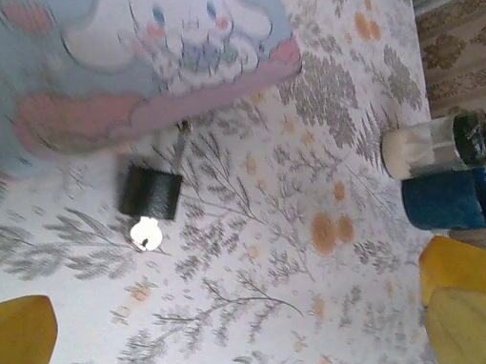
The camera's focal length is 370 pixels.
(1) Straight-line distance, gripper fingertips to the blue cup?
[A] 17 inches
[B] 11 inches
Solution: A
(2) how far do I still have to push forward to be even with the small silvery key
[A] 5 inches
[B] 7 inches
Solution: A
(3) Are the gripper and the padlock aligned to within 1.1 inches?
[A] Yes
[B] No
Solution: B
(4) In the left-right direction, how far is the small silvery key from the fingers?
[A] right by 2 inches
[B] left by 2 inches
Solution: B
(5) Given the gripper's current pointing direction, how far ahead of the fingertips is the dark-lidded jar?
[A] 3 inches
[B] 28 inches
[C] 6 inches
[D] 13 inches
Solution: D
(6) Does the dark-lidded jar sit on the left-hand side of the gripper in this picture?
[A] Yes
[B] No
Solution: B
